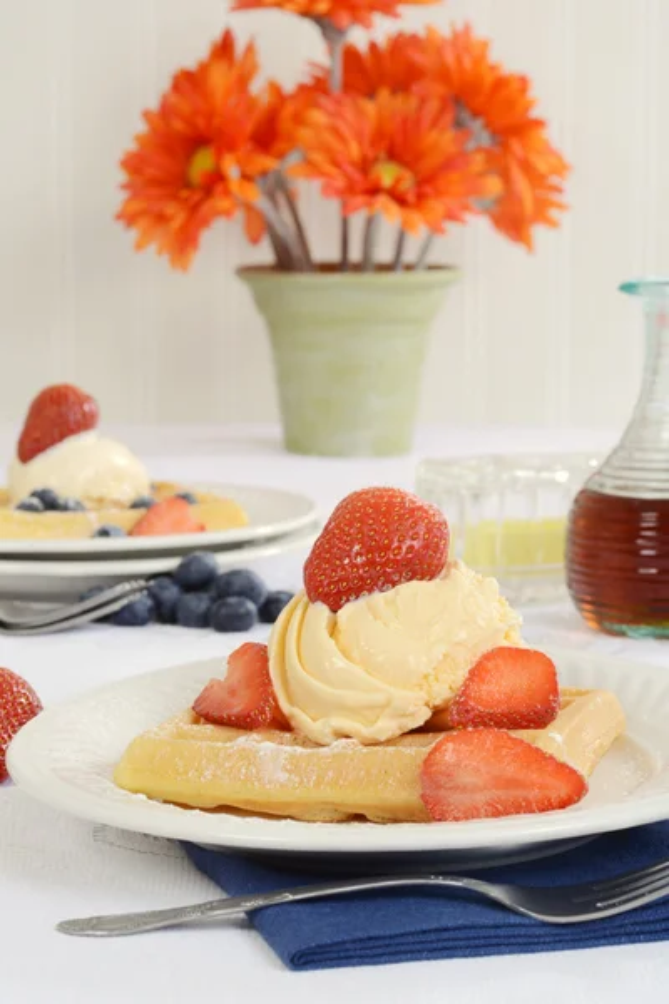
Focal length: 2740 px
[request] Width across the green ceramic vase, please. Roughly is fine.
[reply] 4 in
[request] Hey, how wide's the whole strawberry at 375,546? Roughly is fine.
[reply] 1 in
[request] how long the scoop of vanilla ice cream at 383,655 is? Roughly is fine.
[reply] 3 in
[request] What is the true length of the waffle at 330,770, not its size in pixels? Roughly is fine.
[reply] 5 in
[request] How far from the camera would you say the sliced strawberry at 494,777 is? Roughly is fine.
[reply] 27 in
